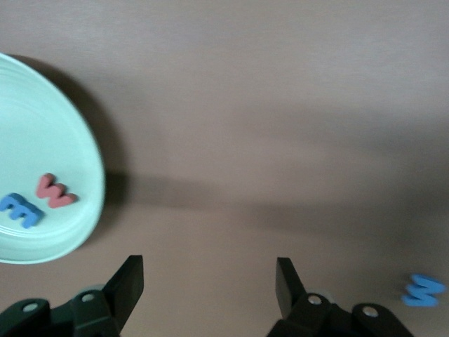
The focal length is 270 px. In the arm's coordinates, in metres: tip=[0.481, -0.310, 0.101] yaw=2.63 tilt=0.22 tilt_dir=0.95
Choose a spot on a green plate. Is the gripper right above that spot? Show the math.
Green plate: at (43, 140)
Where the gripper would land: (218, 200)
Offset right in the picture: about -0.163 m
Offset up in the picture: about 0.063 m
Picture right, in the arm's axes = (cos(yaw), sin(yaw)) = (cos(2.63), sin(2.63)) = (-0.872, 0.490)
Picture up, in the arm's axes = (-sin(yaw), cos(yaw)) = (-0.490, -0.872)
Move = offset right * picture right + offset up * picture up = -0.163 * (-0.872, 0.490) + 0.063 * (-0.490, -0.872) = (0.111, -0.135) m
New position = tip + move = (0.481, -0.310) + (0.111, -0.135) = (0.592, -0.445) m
Distance to move = sqrt(0.111^2 + (-0.135)^2) = 0.175 m
Lined up (within 0.02 m)? 0.175 >= 0.02, so no
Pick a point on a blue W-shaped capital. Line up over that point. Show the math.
Blue W-shaped capital: at (424, 289)
Where the gripper would land: (218, 200)
Offset right in the picture: about 0.220 m
Offset up in the picture: about -0.107 m
Picture right, in the arm's axes = (cos(yaw), sin(yaw)) = (cos(2.63), sin(2.63)) = (-0.872, 0.490)
Picture up, in the arm's axes = (-sin(yaw), cos(yaw)) = (-0.490, -0.872)
Move = offset right * picture right + offset up * picture up = 0.220 * (-0.872, 0.490) + (-0.107) * (-0.490, -0.872) = (-0.139, 0.201) m
New position = tip + move = (0.481, -0.310) + (-0.139, 0.201) = (0.342, -0.109) m
Distance to move = sqrt((-0.139)^2 + 0.201^2) = 0.244 m
Lined up already (within 0.02 m)? 0.244 >= 0.02, so no
